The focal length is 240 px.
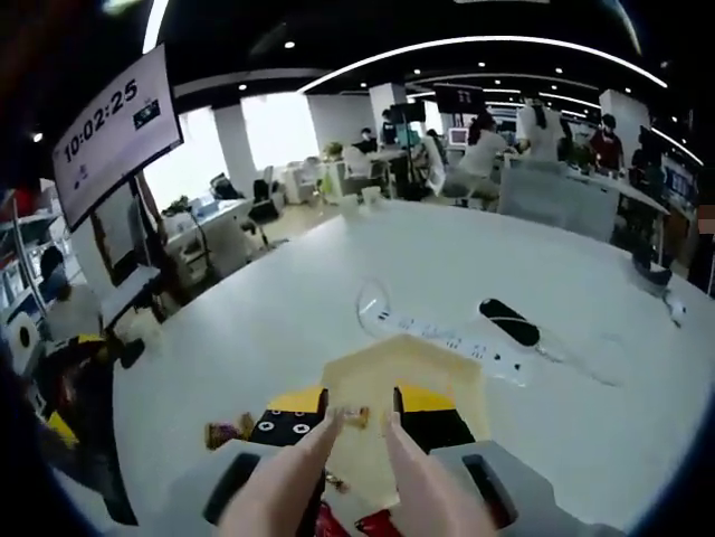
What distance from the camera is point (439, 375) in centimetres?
27.2

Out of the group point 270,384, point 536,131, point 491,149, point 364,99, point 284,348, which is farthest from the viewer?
point 364,99

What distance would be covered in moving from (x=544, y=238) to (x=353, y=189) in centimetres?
354.5

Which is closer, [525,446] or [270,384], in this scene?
[525,446]

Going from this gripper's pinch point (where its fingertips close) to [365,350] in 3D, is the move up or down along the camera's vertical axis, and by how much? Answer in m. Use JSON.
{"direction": "down", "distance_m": 0.042}

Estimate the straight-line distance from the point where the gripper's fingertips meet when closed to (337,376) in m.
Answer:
0.181

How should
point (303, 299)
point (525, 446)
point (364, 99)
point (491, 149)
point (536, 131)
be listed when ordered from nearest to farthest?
point (525, 446), point (303, 299), point (536, 131), point (491, 149), point (364, 99)

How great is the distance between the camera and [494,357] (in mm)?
282

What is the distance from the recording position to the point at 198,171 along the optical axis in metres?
3.380

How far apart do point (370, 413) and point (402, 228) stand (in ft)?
1.836

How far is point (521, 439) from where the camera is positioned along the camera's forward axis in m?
0.176

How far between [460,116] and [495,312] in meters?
2.706

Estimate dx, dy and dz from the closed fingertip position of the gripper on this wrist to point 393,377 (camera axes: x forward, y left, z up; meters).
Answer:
(0.160, -0.030, -0.076)

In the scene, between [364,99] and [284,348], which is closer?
[284,348]

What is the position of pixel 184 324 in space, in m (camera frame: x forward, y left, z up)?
(0.466, 0.448, -0.121)

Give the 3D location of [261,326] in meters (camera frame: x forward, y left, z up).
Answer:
(0.426, 0.195, -0.095)

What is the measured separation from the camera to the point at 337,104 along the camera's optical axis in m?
4.992

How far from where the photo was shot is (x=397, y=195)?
12.260 ft

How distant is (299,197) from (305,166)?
2.109 ft

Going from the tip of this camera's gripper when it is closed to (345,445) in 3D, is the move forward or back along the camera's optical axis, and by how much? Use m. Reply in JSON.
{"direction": "forward", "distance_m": 0.090}

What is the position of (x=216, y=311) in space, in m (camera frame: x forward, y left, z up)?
(0.495, 0.356, -0.084)

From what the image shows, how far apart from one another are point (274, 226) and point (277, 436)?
12.757 feet

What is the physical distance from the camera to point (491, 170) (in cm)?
191.4

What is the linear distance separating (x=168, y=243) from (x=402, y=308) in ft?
6.968

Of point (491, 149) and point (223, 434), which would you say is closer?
point (223, 434)

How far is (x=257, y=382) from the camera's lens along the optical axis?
31.5cm

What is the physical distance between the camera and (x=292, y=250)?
2.312 feet
